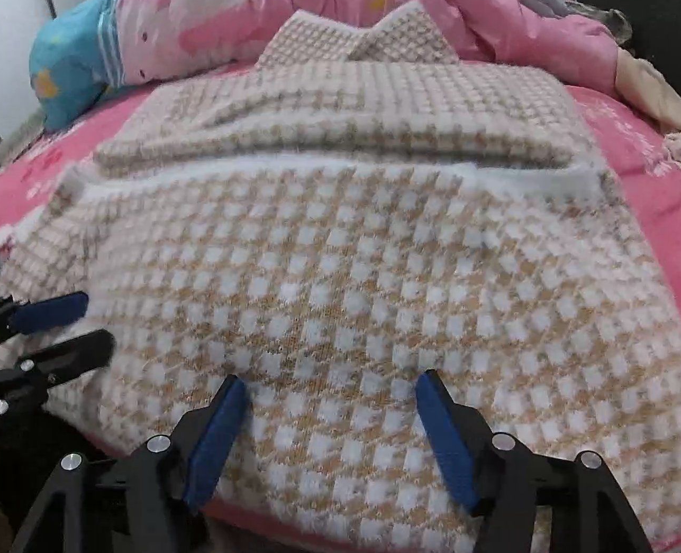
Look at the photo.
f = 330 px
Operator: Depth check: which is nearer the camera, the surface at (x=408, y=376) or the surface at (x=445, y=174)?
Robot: The surface at (x=408, y=376).
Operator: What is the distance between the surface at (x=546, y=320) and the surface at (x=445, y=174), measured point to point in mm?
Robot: 79 millimeters.
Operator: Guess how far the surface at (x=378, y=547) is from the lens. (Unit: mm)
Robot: 83 millimeters.
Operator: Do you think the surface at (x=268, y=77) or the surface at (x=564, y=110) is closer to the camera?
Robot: The surface at (x=564, y=110).
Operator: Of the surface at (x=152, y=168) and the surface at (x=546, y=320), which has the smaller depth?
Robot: The surface at (x=546, y=320).
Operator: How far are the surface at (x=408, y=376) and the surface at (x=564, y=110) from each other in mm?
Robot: 239 millimeters.
